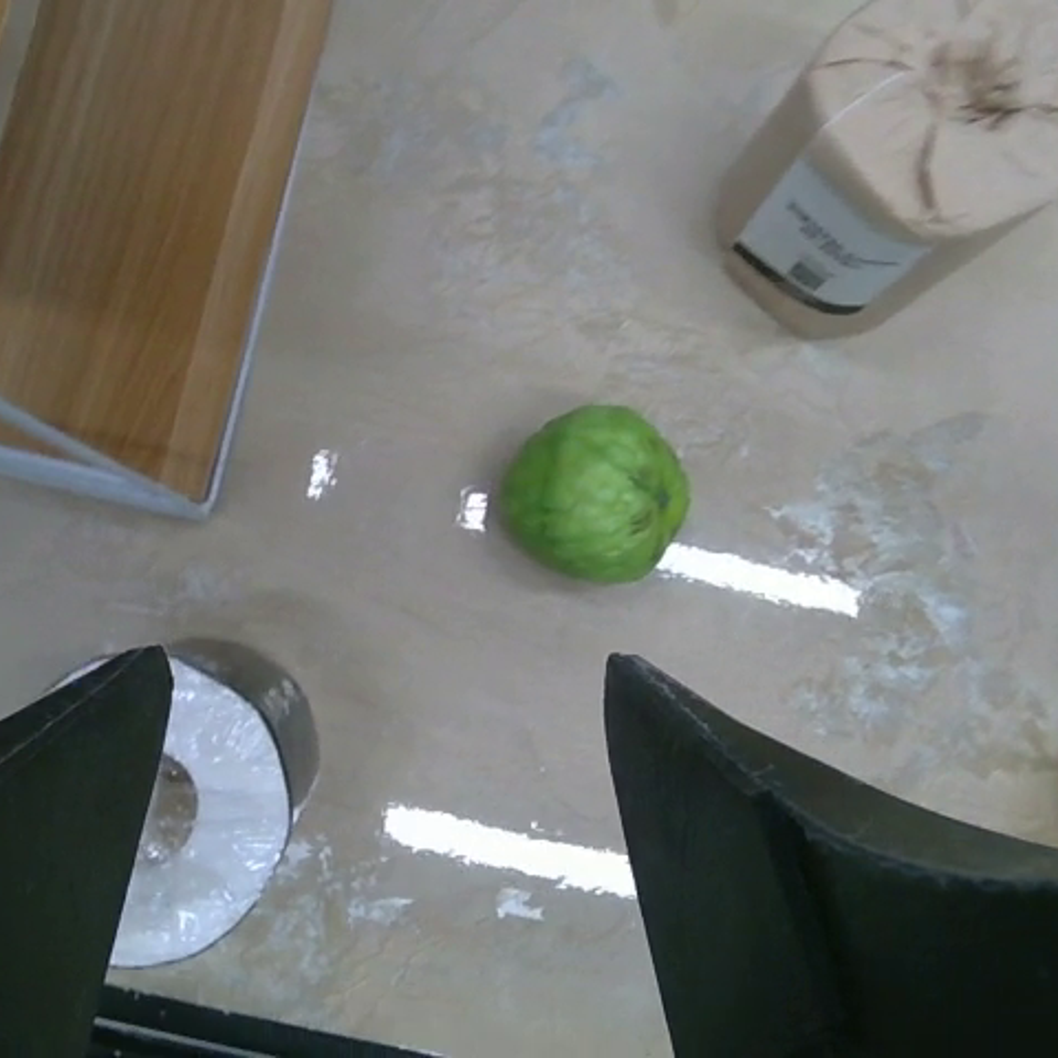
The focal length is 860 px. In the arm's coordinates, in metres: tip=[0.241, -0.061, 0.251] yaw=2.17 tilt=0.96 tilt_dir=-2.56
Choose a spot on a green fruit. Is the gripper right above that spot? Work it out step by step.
Green fruit: at (596, 490)
Going straight down, the gripper lands at: (388, 655)
Gap right in the image ≈ 0.078 m
Gap up in the image ≈ 0.063 m
Image right, in the arm's axes = (cos(yaw), sin(yaw)) = (cos(2.17), sin(2.17)) = (-0.564, 0.826)
Image up, in the arm's axes = (-sin(yaw), cos(yaw)) = (-0.826, -0.564)
Move = gap right × image right + gap up × image up = 0.078 × (-0.564, 0.826) + 0.063 × (-0.826, -0.564) = (-0.096, 0.029) m
Target = tip + move = (0.241, -0.061) + (-0.096, 0.029) = (0.145, -0.032) m
Distance to move = √((-0.096)² + 0.029²) = 0.100 m
Lined up (within 0.02 m)? 0.100 ≥ 0.02, so no
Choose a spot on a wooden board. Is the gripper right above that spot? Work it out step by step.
Wooden board: at (120, 252)
Going straight down, the gripper lands at: (388, 655)
Gap right in the image ≈ -0.121 m
Gap up in the image ≈ 0.179 m
Image right, in the arm's axes = (cos(yaw), sin(yaw)) = (cos(2.17), sin(2.17)) = (-0.564, 0.826)
Image up, in the arm's axes = (-sin(yaw), cos(yaw)) = (-0.826, -0.564)
Move = gap right × image right + gap up × image up = -0.121 × (-0.564, 0.826) + 0.179 × (-0.826, -0.564) = (-0.080, -0.201) m
Target = tip + move = (0.241, -0.061) + (-0.080, -0.201) = (0.161, -0.262) m
Distance to move = √((-0.080)² + (-0.201)²) = 0.216 m
Lined up (within 0.02 m)? 0.216 ≥ 0.02, so no
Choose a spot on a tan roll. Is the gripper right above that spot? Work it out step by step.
Tan roll: at (937, 120)
Going straight down, the gripper lands at: (388, 655)
Gap right in the image ≈ 0.191 m
Gap up in the image ≈ 0.187 m
Image right, in the arm's axes = (cos(yaw), sin(yaw)) = (cos(2.17), sin(2.17)) = (-0.564, 0.826)
Image up, in the arm's axes = (-sin(yaw), cos(yaw)) = (-0.826, -0.564)
Move = gap right × image right + gap up × image up = 0.191 × (-0.564, 0.826) + 0.187 × (-0.826, -0.564) = (-0.262, 0.052) m
Target = tip + move = (0.241, -0.061) + (-0.262, 0.052) = (-0.021, -0.009) m
Distance to move = √((-0.262)² + 0.052²) = 0.267 m
Lined up (within 0.02 m)? 0.267 ≥ 0.02, so no
